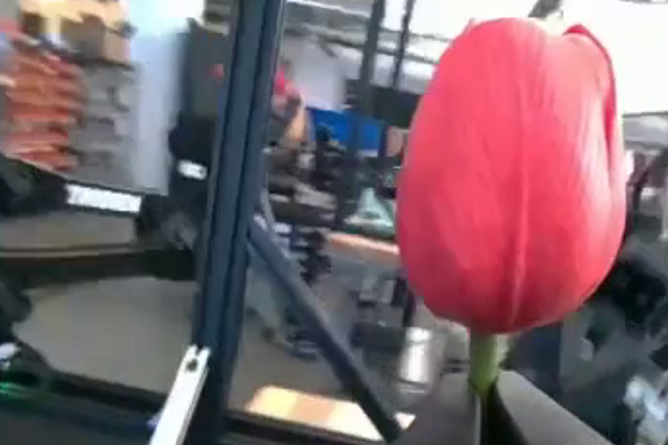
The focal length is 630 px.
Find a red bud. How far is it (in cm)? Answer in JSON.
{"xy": [512, 169], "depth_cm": 8.8}
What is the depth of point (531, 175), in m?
0.088
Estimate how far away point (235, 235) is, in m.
0.548
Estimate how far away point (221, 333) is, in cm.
57.4
